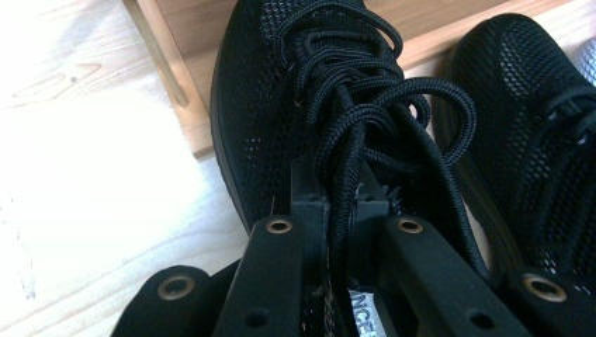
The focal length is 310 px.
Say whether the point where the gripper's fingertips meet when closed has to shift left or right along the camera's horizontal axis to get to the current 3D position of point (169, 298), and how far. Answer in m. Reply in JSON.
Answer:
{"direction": "left", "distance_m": 0.034}

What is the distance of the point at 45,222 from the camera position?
0.19 metres

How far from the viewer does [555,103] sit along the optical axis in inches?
6.36

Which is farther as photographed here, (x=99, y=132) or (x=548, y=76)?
(x=99, y=132)

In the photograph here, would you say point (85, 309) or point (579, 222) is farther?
point (85, 309)

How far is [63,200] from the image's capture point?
19.9cm

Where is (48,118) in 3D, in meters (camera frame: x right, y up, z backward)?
(-0.177, 0.036, -0.215)

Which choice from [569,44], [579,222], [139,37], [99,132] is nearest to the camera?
[579,222]

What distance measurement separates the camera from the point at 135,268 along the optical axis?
0.19 metres

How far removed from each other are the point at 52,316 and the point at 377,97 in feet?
0.71

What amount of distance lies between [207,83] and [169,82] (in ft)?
0.14

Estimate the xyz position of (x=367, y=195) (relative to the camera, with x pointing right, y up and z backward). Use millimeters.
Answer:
(19, -7, -83)

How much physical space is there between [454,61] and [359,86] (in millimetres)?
163

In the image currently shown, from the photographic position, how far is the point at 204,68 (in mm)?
231

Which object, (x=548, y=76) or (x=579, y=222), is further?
(x=548, y=76)

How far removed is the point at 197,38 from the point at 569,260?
10.85 inches

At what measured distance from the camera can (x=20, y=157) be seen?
205 millimetres

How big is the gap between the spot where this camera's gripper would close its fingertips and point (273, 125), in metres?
0.04

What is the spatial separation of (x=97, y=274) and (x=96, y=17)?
0.657 feet

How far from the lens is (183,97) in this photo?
21.0cm

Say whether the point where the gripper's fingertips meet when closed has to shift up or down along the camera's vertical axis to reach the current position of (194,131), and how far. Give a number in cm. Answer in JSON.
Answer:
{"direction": "up", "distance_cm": 3.3}

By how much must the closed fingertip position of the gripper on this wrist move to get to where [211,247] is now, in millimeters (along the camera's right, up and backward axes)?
(-66, -44, -83)

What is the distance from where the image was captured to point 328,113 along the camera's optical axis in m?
0.10

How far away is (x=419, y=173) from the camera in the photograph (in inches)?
3.91

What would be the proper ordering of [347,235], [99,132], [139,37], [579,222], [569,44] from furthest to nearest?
[569,44] → [139,37] → [99,132] → [579,222] → [347,235]

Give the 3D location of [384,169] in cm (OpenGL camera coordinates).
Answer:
(2.9, 0.0, -10.2)
